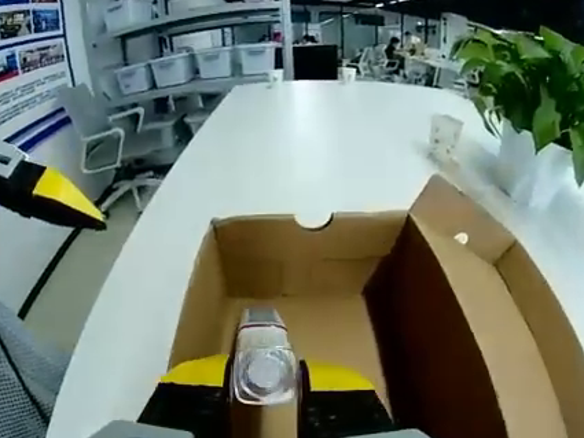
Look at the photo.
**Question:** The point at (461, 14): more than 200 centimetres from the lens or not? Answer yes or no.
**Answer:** yes

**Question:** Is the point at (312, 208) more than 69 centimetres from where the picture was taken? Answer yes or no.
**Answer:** no

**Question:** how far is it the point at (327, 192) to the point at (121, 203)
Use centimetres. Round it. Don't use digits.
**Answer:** one hundred ninety-five centimetres

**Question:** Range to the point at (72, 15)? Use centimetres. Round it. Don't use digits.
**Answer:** one hundred eighteen centimetres

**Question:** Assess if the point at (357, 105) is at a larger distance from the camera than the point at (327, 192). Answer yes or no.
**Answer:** yes

